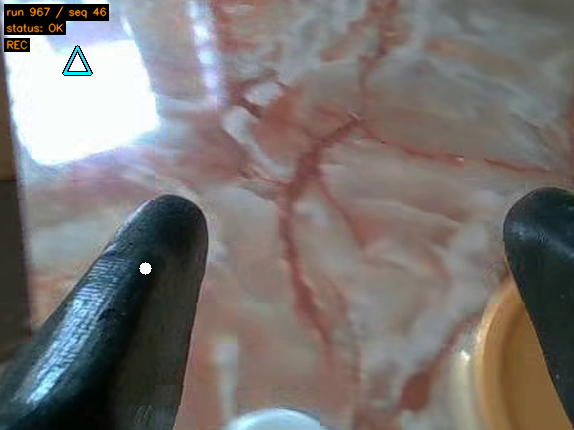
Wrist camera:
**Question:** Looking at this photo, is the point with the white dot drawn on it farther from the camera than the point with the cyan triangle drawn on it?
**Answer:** nope

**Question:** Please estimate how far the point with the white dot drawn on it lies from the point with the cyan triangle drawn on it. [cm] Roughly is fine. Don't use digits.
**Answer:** thirty-eight centimetres

